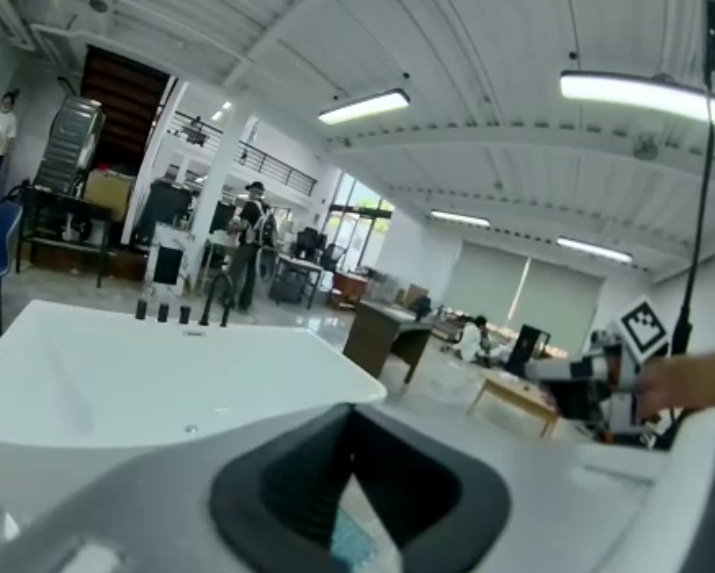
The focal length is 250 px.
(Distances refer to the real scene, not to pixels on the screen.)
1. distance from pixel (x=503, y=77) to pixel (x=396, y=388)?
About 2.986 meters.
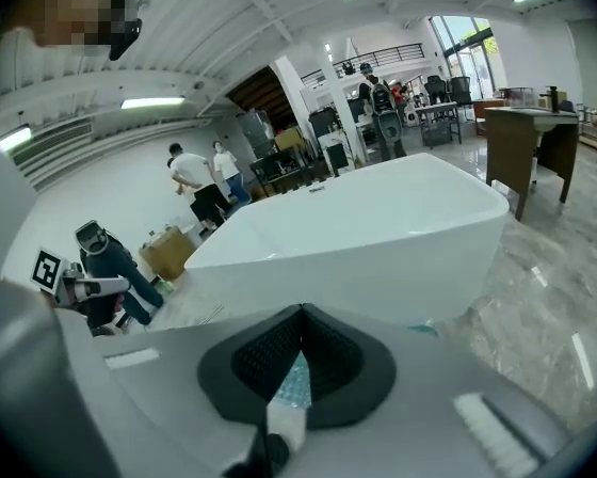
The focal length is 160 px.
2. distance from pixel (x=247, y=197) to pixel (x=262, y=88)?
About 3.054 meters.
